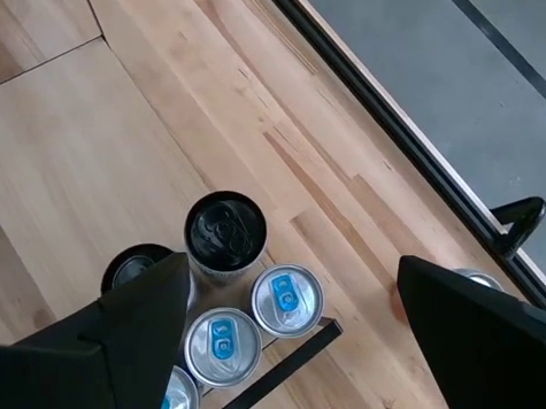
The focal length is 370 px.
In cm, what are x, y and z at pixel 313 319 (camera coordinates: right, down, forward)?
(2.8, 8.0, 25.9)

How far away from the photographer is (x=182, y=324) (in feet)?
0.317

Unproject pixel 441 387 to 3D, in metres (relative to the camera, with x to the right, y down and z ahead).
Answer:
(0.039, 0.043, 0.087)

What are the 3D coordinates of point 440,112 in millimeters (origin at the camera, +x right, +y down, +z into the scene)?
(700, -386, 1558)

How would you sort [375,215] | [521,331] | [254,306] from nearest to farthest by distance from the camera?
[521,331] < [254,306] < [375,215]

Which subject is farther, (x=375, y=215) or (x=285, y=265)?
(x=375, y=215)

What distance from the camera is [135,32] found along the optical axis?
49.8 cm

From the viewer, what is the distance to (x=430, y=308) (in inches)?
3.52

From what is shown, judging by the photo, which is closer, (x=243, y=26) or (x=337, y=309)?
(x=337, y=309)

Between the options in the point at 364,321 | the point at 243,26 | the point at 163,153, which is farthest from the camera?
the point at 243,26

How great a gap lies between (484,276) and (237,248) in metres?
0.250

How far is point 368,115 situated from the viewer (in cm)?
51.2

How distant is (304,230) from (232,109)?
18.3 centimetres

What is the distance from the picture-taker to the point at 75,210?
15.24 inches

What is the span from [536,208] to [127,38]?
571mm

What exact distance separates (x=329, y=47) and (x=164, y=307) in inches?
19.76

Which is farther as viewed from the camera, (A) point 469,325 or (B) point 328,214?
(B) point 328,214

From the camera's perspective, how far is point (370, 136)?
0.504 m

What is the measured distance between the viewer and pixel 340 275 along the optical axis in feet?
1.483

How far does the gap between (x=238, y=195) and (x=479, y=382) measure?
0.199 meters

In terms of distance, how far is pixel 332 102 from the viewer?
509 millimetres

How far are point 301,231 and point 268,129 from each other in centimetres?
14.1

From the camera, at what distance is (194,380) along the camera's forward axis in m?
0.244
